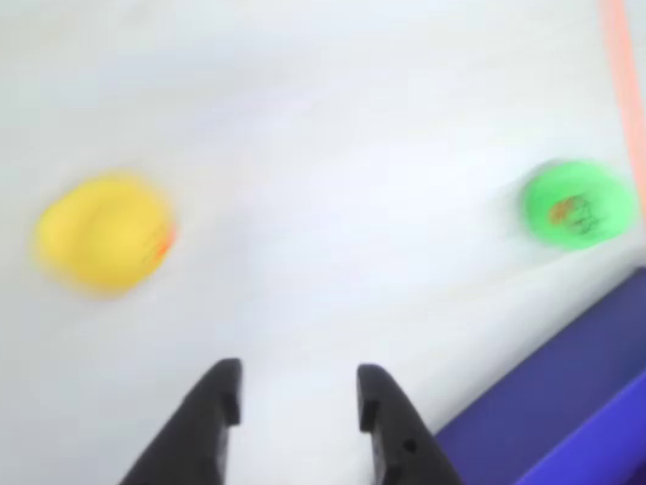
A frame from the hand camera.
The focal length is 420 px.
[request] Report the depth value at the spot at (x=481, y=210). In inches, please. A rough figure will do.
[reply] about 11 inches
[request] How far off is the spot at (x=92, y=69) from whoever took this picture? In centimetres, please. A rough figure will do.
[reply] about 21 centimetres
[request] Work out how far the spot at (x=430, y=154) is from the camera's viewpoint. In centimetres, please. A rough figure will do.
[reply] about 27 centimetres
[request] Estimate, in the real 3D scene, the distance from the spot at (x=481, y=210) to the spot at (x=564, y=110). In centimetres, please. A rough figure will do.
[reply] about 8 centimetres
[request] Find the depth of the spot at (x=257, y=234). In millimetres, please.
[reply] about 236 millimetres
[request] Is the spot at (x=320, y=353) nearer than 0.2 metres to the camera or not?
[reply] no
